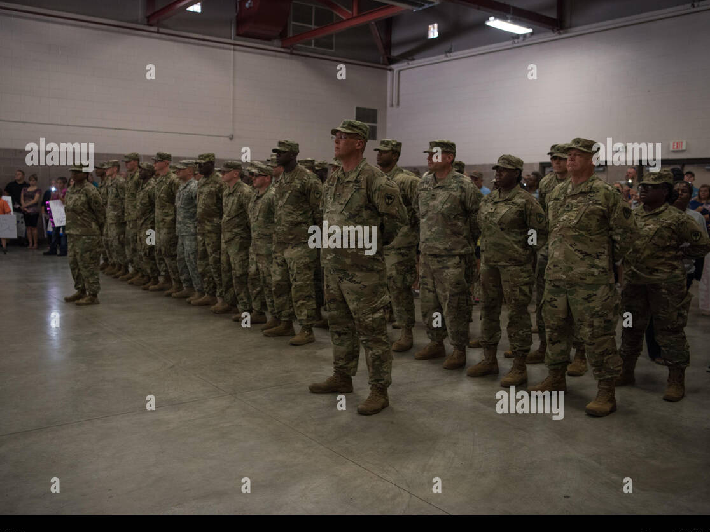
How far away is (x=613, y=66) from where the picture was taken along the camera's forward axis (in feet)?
41.8

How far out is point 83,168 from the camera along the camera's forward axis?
297 inches

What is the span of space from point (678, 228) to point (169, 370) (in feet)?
13.1

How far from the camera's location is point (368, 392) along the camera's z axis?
4.56 meters

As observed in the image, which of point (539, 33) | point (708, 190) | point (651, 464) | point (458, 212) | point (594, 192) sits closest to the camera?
point (651, 464)

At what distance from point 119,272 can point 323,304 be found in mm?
4667

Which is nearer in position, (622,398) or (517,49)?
(622,398)

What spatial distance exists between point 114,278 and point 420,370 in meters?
6.78

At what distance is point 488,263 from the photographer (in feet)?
16.1

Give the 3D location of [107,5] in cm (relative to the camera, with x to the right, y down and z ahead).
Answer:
(-562, -591, 1400)

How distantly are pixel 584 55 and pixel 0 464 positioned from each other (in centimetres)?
1322

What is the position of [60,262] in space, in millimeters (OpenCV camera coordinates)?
(-5603, -60, 11723)

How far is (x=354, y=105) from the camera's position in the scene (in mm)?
17690

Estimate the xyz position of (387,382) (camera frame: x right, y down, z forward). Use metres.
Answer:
(0.22, 0.78, 4.19)

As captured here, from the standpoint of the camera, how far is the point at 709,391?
478cm

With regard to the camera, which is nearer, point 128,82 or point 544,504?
point 544,504

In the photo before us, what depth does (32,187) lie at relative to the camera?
13278 mm

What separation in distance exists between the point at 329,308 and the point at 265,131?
42.0 feet

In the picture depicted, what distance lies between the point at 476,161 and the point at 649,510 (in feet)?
43.3

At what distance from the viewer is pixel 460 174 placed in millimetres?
5182

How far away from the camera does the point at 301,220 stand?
579 centimetres

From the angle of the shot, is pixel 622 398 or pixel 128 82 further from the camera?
pixel 128 82
